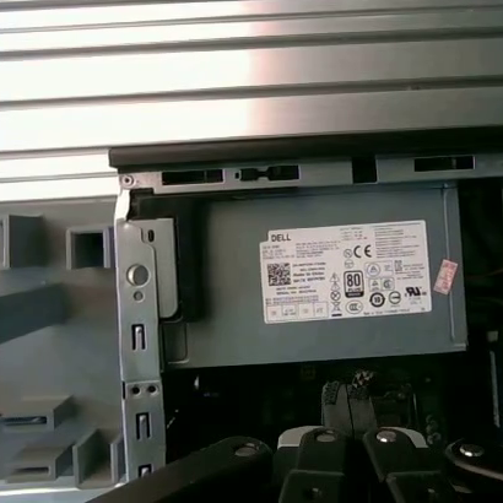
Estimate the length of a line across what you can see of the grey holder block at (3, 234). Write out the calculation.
True span: about 3.7 cm
Edge pixels: (3, 215), (5, 269)
Apparent span = sqrt((5 - 3)^2 + (269 - 215)^2) = 54 px
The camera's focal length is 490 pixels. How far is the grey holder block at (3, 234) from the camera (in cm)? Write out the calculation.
Depth = focal length * true span / apparent span = 490 * 3.7 / 54 = 33.6 cm
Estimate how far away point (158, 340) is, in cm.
21.0
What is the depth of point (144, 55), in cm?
38.2
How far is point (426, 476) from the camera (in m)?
0.092
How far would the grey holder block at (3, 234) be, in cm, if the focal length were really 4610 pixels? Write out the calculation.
Depth = focal length * true span / apparent span = 4610 * 3.7 / 54 = 315.9 cm
